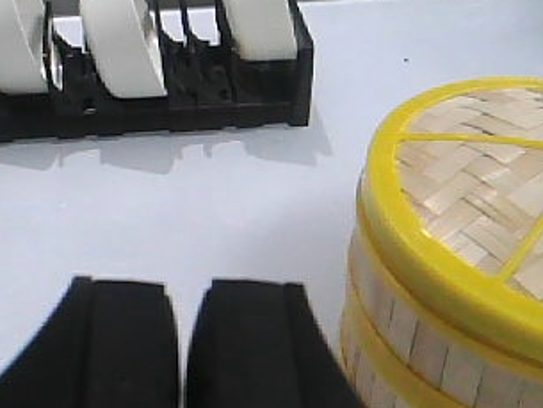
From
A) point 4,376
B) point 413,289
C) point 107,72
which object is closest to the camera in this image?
point 4,376

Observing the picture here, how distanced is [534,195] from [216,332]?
1.181ft

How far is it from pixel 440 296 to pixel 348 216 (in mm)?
252

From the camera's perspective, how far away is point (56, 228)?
2.083 ft

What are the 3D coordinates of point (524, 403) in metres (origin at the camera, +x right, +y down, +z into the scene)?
(0.113, 0.089, 0.417)

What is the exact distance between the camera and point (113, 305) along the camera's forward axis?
0.343 ft

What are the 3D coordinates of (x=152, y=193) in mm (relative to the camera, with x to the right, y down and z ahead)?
(-92, -8, 672)

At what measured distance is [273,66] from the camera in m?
0.731

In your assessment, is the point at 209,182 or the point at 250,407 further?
the point at 209,182

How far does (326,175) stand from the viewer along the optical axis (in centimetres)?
70.0

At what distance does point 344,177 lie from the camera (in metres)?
0.699

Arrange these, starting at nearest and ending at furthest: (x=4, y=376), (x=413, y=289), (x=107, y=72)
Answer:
(x=4, y=376) < (x=413, y=289) < (x=107, y=72)

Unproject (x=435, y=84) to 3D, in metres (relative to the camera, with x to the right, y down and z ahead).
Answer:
(0.148, -0.109, 0.809)

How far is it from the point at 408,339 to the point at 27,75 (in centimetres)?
39.5

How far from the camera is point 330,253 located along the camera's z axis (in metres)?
0.631

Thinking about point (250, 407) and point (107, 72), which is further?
point (107, 72)

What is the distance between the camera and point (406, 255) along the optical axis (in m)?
0.425

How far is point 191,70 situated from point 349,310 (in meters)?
0.332

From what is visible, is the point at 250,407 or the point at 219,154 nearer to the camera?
the point at 250,407

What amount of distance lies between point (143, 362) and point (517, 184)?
0.373m

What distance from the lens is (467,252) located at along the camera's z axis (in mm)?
418

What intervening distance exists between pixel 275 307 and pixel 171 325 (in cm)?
1.3

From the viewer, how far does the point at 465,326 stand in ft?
1.347
